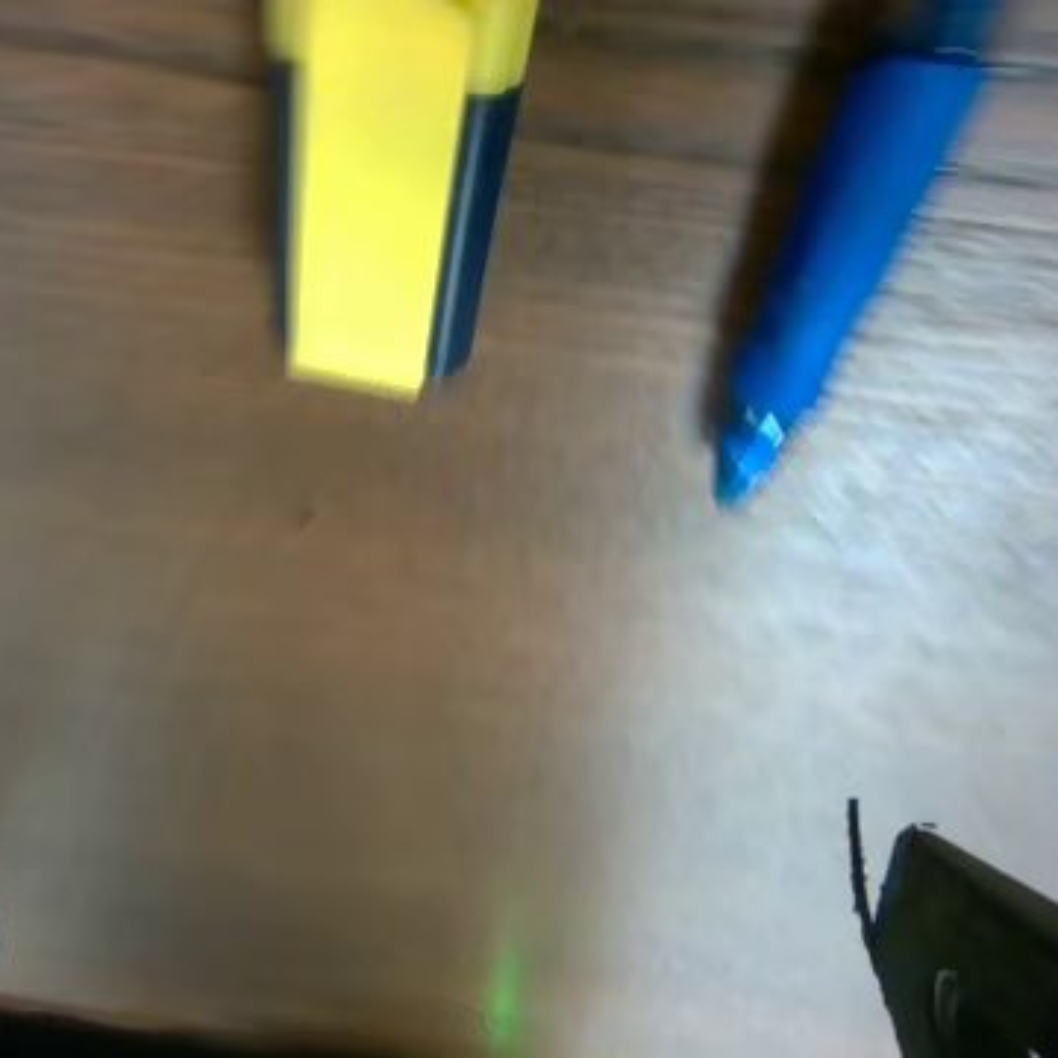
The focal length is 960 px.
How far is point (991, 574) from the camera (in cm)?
13.9
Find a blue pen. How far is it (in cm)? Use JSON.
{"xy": [921, 83], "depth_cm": 8.9}
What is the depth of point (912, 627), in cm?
14.9
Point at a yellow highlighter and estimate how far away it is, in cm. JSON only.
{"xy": [398, 69], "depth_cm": 8.7}
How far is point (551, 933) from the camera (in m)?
0.23
